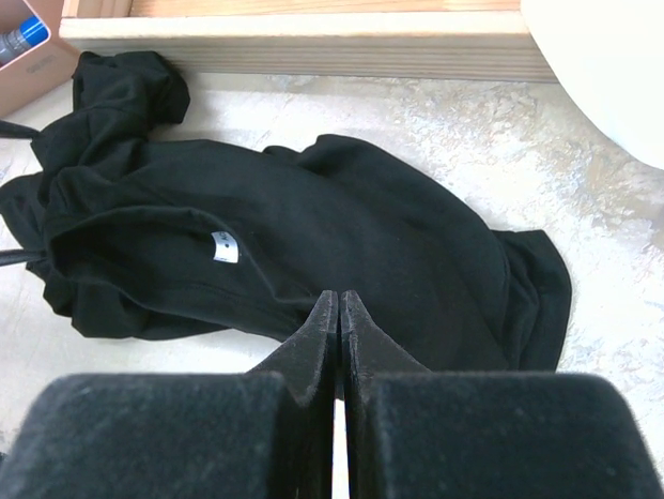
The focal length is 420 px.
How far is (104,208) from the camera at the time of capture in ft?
0.82

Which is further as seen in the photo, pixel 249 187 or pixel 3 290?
pixel 3 290

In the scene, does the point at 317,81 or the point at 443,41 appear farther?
the point at 317,81

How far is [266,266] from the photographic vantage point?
228mm

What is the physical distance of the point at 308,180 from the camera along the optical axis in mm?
240

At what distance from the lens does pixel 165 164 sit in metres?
0.27

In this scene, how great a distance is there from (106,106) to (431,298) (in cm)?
24.6

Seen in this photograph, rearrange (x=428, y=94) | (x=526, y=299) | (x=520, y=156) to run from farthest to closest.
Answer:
(x=428, y=94)
(x=520, y=156)
(x=526, y=299)

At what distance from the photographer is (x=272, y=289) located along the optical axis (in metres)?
0.22

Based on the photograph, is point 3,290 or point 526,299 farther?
point 3,290

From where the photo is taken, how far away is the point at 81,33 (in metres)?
0.33

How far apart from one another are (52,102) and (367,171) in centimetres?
33.7

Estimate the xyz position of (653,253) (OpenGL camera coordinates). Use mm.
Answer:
(190, -2, -240)

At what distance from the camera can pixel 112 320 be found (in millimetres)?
314

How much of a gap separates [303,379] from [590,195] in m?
0.25

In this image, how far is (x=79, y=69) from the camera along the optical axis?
1.066 ft

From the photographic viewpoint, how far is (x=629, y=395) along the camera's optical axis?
0.24 meters

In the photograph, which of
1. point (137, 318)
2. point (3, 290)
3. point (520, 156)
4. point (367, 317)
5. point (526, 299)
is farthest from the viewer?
point (3, 290)

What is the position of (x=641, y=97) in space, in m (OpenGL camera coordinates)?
(0.142, 0.070, -0.187)

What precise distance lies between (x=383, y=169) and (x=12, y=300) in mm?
374

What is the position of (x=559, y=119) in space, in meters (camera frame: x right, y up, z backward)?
(0.146, 0.083, -0.264)

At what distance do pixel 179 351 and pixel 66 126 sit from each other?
181 mm

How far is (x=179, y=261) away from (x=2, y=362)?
278 millimetres
